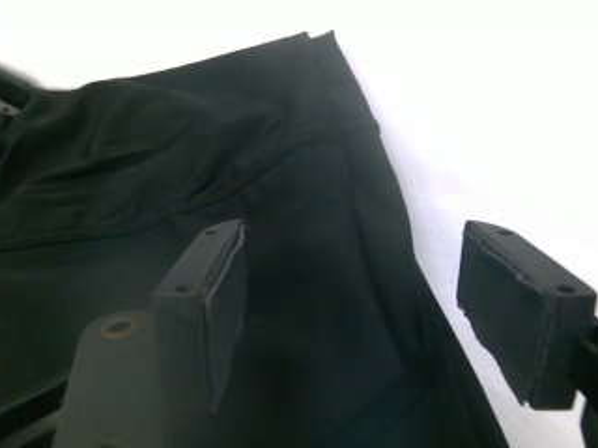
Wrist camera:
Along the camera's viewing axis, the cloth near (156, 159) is 8 inches out.
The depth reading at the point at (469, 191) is 7 inches.
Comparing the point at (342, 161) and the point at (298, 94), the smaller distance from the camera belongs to the point at (342, 161).
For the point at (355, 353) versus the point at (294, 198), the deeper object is the point at (294, 198).
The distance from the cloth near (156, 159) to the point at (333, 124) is 4 inches.
